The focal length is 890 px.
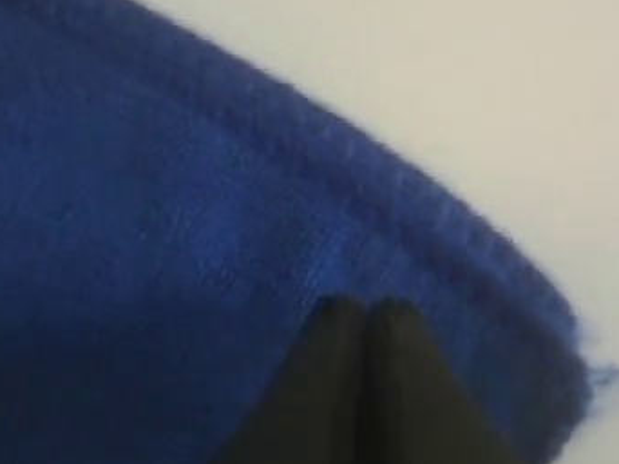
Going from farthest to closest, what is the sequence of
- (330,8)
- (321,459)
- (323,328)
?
(330,8) → (323,328) → (321,459)

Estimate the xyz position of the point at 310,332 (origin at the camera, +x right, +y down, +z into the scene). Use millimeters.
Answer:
(0, 12, 106)

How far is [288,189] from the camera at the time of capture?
0.472ft

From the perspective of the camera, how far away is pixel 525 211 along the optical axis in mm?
148

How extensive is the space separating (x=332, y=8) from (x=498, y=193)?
42 mm

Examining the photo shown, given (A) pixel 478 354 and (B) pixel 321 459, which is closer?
(B) pixel 321 459

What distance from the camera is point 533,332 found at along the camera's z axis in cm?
14.8

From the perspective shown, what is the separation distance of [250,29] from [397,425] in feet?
0.26

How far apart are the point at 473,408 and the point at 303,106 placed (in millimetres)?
67

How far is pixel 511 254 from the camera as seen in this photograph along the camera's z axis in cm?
14.7

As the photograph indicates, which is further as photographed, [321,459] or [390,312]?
[390,312]

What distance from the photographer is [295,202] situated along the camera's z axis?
14.4 centimetres

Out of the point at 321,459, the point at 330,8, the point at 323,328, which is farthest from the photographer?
the point at 330,8

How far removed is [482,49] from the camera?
146mm

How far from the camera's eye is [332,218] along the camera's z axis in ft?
0.47

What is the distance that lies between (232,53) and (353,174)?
1.11 inches

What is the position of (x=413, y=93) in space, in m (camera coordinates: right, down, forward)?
(0.017, -0.023, 0.146)

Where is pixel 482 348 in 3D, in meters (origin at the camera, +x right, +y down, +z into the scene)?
(0.028, 0.019, 0.148)

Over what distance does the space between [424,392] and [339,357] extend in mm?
11

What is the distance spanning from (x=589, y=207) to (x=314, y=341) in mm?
67

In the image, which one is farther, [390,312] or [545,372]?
[545,372]

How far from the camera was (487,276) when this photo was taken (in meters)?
0.15

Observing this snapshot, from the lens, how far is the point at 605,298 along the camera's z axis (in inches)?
5.90
